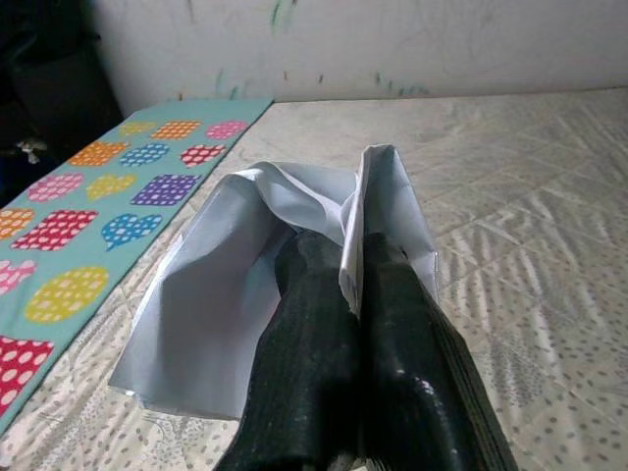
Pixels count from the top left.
### 2000 mm — is the point at column 444, row 18 closer than that to the camera?
[A] Yes [B] No
[A]

### Find the distance between the point at column 121, row 223 and the camera.
[A] 853 mm [B] 288 mm [C] 496 mm
[A]

### distance camera the point at column 77, row 425
[A] 282 mm [B] 496 mm
[B]

### Hey, which is nearer the camera, the point at column 497, row 399 or the point at column 578, row 174?
[A] the point at column 497, row 399 [B] the point at column 578, row 174
[A]

